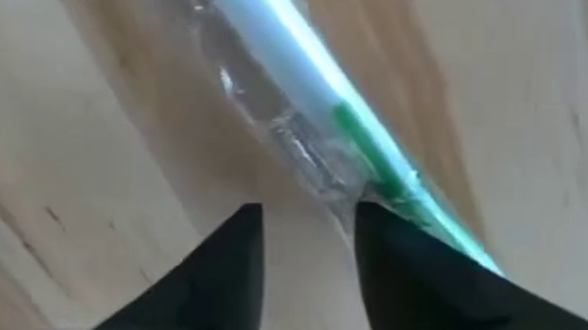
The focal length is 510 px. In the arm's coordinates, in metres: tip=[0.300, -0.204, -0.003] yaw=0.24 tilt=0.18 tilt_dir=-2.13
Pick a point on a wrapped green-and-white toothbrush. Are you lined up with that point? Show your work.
Wrapped green-and-white toothbrush: at (274, 109)
Spot straight below the gripper: (318, 206)
Gap right in the image ≈ -0.010 m
Gap up in the image ≈ 0.024 m
Image right, in the arm's axes = (cos(yaw), sin(yaw)) = (cos(0.24), sin(0.24)) = (0.971, 0.238)
Image up, in the arm's axes = (-sin(yaw), cos(yaw)) = (-0.238, 0.971)
Move = gap right × image right + gap up × image up = -0.010 × (0.971, 0.238) + 0.024 × (-0.238, 0.971) = (-0.015, 0.021) m
New position = tip + move = (0.300, -0.204) + (-0.015, 0.021) = (0.285, -0.183) m
Length of the move = √((-0.015)² + 0.021²) = 0.026 m
Lined up (within 0.02 m)? 0.026 ≥ 0.02, so no
